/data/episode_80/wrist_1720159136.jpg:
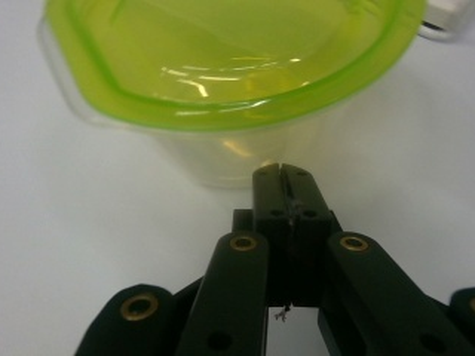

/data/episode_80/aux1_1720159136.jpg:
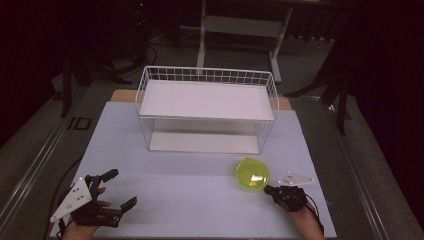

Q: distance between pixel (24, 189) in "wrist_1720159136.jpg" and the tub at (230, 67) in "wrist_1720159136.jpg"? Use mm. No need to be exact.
109
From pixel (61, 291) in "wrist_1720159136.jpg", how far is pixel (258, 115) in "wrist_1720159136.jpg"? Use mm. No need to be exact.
99
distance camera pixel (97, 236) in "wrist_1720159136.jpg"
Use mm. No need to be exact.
127
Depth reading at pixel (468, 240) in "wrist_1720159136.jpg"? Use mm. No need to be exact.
114
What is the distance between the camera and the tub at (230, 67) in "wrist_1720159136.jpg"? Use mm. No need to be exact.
161
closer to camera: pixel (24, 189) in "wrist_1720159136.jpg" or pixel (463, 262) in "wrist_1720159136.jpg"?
pixel (463, 262) in "wrist_1720159136.jpg"
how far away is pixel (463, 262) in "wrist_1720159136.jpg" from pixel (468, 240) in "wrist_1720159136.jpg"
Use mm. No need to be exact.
9
